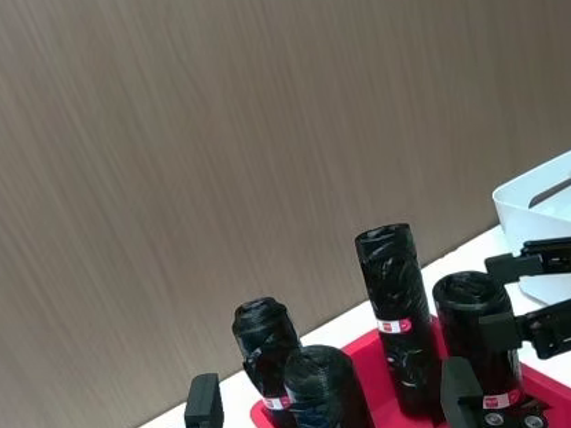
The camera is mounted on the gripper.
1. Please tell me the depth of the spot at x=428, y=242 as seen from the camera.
The depth is 0.694 m.
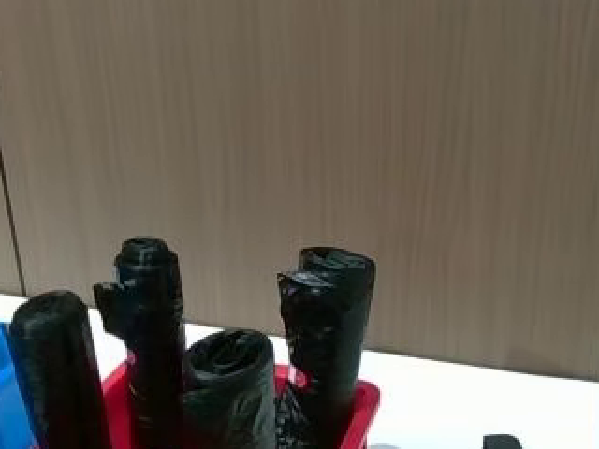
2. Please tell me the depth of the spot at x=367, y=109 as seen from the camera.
The depth is 0.586 m.
